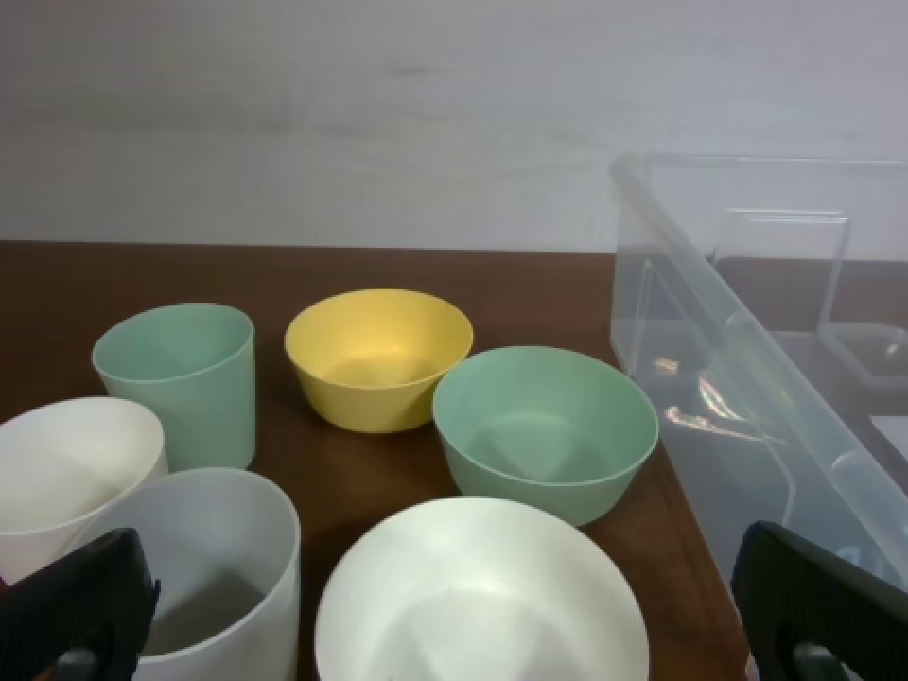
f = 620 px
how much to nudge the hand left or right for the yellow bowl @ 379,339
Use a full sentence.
The lateral shift required before the jaws line up with the yellow bowl @ 379,339 is 0.052 m left.
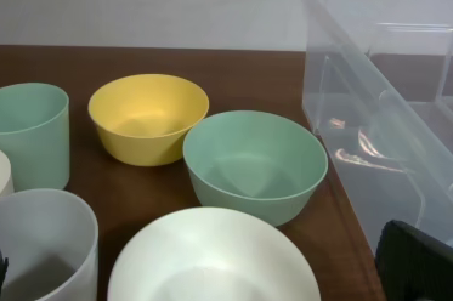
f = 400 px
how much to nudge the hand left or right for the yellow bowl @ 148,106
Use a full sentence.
The lateral shift required before the jaws line up with the yellow bowl @ 148,106 is 0.052 m left.
